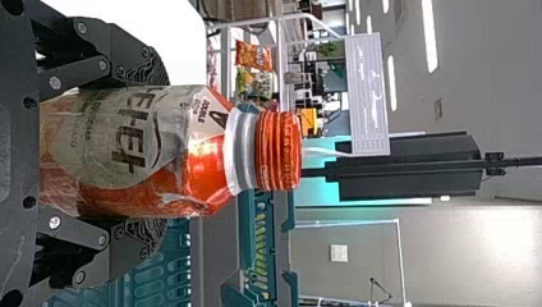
Estimate the real-world distance between the spot at pixel <508, 117> and the spot at pixel <255, 13>. In centimeters, please. Format: JSON

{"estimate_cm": 246}

how far away is the spot at pixel <472, 178> from the camera in this shot
In centimeters, please. Format: JSON

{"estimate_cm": 138}

Estimate the camera's range to the spot at pixel <508, 117>. In centimeters, please. Format: JSON

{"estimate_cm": 253}

From where this photo was taken, how far away is the spot at pixel <267, 37>? In centimeters, please. Format: JSON

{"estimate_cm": 569}

